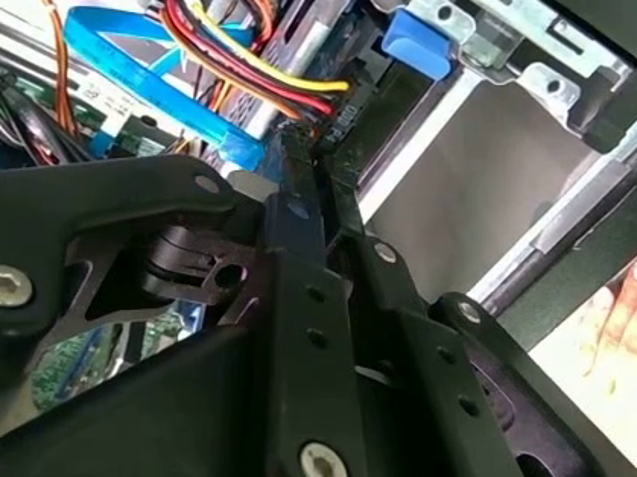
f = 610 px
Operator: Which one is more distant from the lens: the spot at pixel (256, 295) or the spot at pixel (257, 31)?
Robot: spot at pixel (257, 31)
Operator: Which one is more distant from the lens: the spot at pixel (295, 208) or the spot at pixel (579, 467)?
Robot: spot at pixel (295, 208)
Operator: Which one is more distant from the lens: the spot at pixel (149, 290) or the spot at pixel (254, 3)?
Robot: spot at pixel (254, 3)
